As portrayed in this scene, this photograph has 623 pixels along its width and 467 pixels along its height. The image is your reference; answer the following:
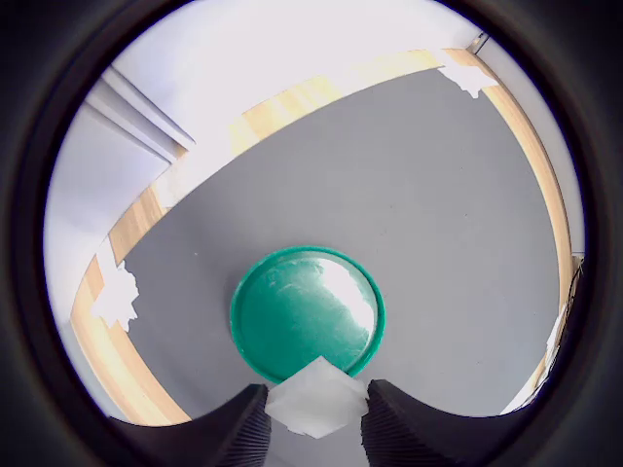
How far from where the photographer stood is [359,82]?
15.8 centimetres

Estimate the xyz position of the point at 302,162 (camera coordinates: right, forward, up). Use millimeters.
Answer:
(-7, 154, 45)

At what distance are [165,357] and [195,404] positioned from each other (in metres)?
0.043

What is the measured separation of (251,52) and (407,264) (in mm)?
149

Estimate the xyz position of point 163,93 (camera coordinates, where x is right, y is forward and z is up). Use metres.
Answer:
(-0.072, 0.086, 0.071)

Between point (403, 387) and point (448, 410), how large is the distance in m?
0.066

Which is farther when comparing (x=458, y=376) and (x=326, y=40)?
(x=458, y=376)

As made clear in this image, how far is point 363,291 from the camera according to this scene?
146mm

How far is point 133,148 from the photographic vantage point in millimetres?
105

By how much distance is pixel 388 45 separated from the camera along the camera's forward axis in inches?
5.76

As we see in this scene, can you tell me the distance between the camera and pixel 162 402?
0.144 metres

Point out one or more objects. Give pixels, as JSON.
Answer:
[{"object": "white terminal", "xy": [315, 397]}]

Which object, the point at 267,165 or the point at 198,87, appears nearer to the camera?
the point at 198,87

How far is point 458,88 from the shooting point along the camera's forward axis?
0.159 m

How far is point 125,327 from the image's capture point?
0.147 m

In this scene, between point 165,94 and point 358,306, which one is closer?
point 165,94

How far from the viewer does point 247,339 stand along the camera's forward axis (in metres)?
0.144

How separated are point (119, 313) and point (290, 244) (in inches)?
6.09
